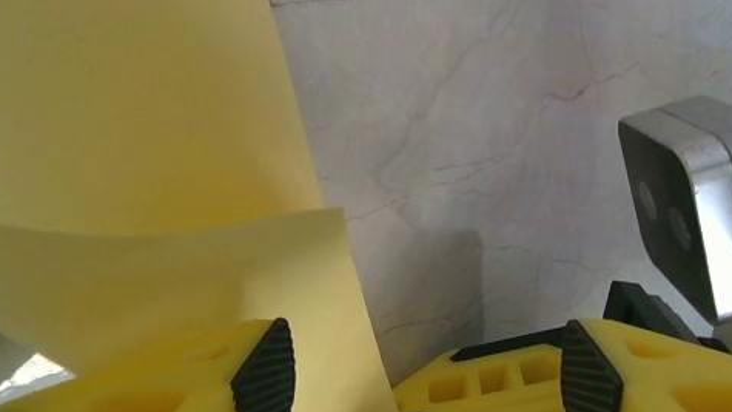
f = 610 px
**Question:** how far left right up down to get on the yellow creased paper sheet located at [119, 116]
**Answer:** 48 mm left, 32 mm up

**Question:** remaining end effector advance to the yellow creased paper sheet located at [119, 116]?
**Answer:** 17 mm

